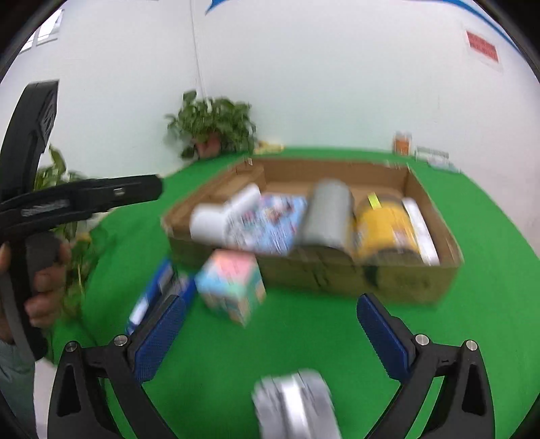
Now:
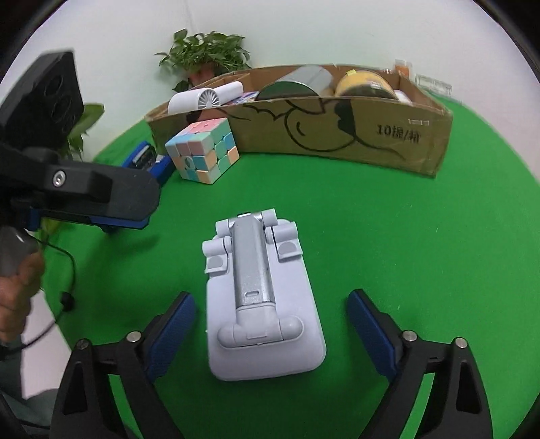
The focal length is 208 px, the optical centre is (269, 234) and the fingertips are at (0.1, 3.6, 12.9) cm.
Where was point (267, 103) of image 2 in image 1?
[301, 261]
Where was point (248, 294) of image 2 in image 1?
[298, 438]
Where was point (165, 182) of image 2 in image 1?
[191, 309]
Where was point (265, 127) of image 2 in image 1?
[295, 275]
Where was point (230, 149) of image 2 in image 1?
[258, 288]
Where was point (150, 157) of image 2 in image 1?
[173, 277]
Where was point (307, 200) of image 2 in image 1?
[331, 347]
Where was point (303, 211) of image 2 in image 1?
[329, 357]
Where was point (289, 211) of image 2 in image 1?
[317, 358]
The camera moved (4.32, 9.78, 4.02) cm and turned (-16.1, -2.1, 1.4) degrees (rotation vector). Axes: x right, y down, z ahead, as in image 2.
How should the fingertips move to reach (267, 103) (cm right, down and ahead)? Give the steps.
Same point in image 1: (301, 261)
Lens distortion: too large to triangulate
Depth by eye ≈ 18.4 cm
Right of the camera ≈ -0.3 cm
Down from the camera ≈ -13.5 cm
From the fingertips = (right, down, depth) - fingertips = (-0.3, -13.5, 18.4) - (0.1, 3.6, 12.9) = (-0.4, -17.1, 5.5) cm
Between the fingers? no
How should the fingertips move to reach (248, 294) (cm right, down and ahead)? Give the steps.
Same point in image 1: (298, 438)
Lens distortion: too large to triangulate
Depth by eye ≈ 10.7 cm
Right of the camera = (x - centre x) * depth / focal length = (248 - 269) * 10.7 / 208 = -1.1 cm
Down from the camera = (y - centre y) * depth / focal length = (294 - 234) * 10.7 / 208 = 3.1 cm
From the fingertips = (right, down, depth) - fingertips = (-1.1, 3.1, 10.7) - (0.1, 3.6, 12.9) = (-1.2, -0.5, -2.2) cm
Between the fingers? yes
